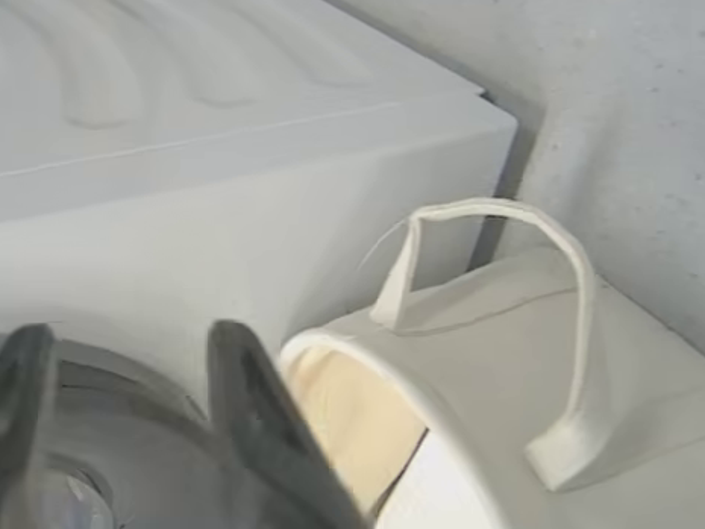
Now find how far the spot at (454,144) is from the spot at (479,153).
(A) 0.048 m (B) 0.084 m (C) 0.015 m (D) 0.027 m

D

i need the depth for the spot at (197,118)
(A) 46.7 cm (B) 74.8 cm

A

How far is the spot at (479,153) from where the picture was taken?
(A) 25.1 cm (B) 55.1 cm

B

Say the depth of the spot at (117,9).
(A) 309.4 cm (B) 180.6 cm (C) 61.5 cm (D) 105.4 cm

C

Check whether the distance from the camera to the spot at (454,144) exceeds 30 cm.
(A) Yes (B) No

A

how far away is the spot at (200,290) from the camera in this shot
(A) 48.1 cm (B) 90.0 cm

A

